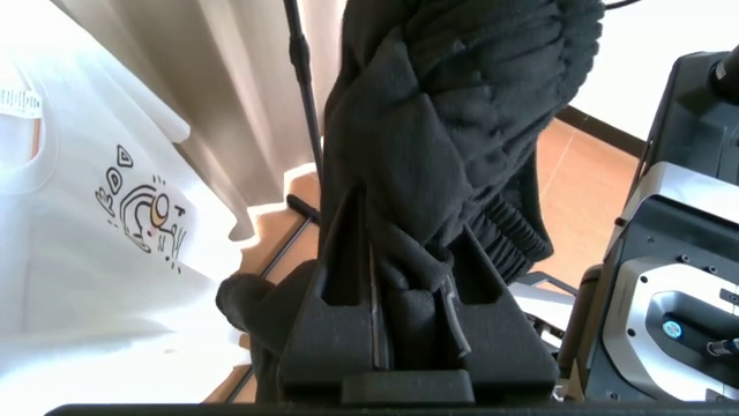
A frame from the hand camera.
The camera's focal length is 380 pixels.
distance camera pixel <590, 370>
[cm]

~37.8 cm

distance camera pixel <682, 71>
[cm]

~50.4 cm

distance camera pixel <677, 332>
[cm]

~39.0 cm

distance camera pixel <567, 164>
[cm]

~157.4 cm

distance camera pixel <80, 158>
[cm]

~41.4 cm

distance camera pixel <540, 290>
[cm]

~103.8 cm

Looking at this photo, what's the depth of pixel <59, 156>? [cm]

~37.0 cm

